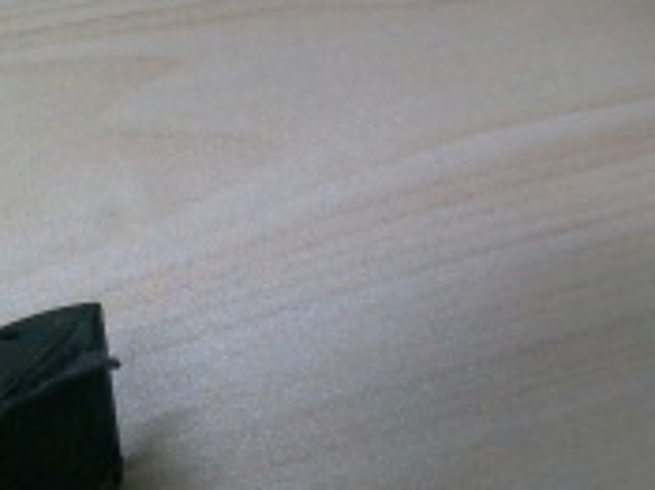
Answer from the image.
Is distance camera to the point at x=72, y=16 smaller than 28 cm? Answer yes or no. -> yes
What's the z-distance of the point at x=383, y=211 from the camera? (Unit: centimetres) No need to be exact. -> about 13 cm
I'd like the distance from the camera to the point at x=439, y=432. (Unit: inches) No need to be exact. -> about 4 in
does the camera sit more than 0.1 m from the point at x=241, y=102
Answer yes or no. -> yes
